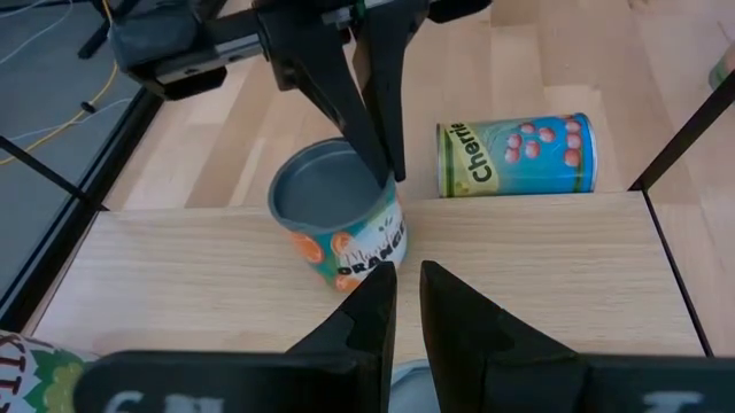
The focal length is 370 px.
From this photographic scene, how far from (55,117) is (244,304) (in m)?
2.495

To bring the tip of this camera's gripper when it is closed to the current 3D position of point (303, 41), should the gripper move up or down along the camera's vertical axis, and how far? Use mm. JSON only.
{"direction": "up", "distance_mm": 89}

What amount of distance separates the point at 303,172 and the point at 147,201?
24.8 centimetres

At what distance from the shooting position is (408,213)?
0.823 feet

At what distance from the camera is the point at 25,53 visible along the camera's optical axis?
2.492 m

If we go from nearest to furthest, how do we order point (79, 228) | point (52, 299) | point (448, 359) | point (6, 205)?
point (448, 359) < point (52, 299) < point (79, 228) < point (6, 205)

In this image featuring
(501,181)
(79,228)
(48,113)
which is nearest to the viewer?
(501,181)

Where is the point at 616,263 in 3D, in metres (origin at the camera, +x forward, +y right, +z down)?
(0.208, 0.139, 0.030)

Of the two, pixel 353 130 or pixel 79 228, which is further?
pixel 79 228

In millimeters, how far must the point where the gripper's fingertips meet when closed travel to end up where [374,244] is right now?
68

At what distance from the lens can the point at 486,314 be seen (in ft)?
0.236

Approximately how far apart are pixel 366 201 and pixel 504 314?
0.119 m

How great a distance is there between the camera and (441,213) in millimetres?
246

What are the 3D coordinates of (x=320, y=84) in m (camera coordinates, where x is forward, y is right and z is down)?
(0.162, -0.022, -0.055)

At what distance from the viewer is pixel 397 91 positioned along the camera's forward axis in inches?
6.77

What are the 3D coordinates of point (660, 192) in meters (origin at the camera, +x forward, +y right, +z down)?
(0.274, 0.216, -0.014)

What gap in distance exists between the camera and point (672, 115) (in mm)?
309

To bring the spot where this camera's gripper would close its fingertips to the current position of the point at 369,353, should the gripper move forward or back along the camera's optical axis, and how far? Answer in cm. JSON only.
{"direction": "back", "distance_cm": 5.3}

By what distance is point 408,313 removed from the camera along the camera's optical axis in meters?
0.214

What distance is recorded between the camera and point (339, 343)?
6.0cm

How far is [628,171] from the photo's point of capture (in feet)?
0.945

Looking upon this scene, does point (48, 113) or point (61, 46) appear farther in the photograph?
point (61, 46)

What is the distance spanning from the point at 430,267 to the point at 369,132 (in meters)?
0.090

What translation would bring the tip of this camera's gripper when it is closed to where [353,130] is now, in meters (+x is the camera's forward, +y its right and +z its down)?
(0.061, -0.018, -0.056)

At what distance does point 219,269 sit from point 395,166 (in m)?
0.151

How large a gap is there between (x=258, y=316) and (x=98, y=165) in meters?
0.283

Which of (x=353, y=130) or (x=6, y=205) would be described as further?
(x=6, y=205)
